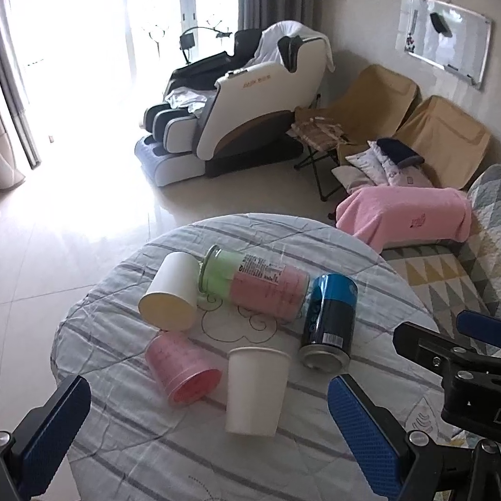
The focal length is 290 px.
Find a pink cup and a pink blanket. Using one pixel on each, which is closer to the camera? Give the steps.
Pink cup: at (182, 370), depth: about 28.1 cm
Pink blanket: at (408, 219), depth: about 78.2 cm
Depths: 28.1 < 78.2
Closer to the camera: pink cup
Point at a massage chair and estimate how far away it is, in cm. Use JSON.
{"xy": [242, 109], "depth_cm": 140.8}
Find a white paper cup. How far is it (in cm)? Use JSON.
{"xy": [255, 389], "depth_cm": 27.0}
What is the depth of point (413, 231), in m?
0.817
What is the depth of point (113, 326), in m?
0.375
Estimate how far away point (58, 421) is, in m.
0.082
